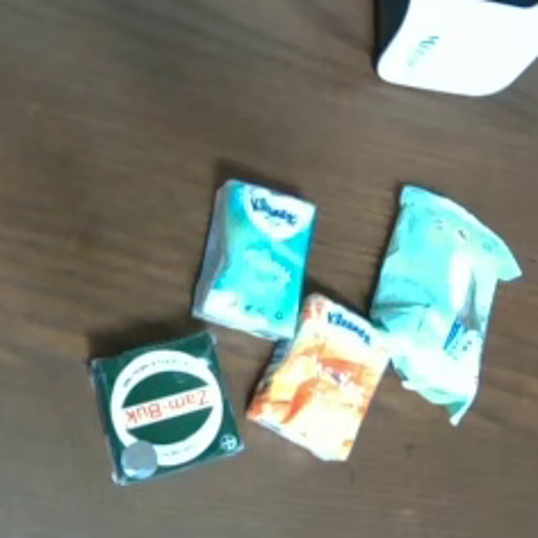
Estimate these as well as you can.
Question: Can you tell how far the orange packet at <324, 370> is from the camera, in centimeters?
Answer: Roughly 37.6 centimeters.

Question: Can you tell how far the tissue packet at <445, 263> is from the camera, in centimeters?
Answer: Roughly 40.0 centimeters.

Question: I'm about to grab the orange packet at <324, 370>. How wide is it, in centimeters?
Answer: Close to 5.3 centimeters.

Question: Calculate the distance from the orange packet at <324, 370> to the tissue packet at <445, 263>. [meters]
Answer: Roughly 0.093 meters in a straight line.

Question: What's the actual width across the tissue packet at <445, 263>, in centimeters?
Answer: Probably around 6.0 centimeters.

